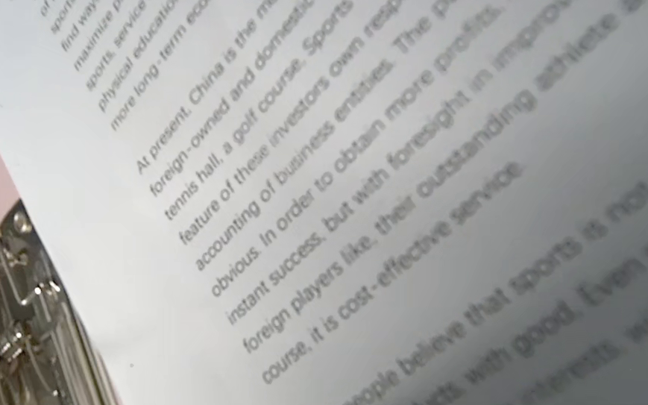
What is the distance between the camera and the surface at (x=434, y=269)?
8.1 centimetres
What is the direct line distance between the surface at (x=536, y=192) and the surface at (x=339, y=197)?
3.0 centimetres
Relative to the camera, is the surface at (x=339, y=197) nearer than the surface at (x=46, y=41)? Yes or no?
Yes
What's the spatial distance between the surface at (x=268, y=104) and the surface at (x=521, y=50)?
4.2 centimetres
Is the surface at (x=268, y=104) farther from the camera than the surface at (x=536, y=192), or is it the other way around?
The surface at (x=268, y=104)
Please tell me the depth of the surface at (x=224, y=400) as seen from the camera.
9.4 centimetres
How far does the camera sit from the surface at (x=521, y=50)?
7.9 centimetres
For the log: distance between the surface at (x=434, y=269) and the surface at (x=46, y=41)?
11.3 centimetres
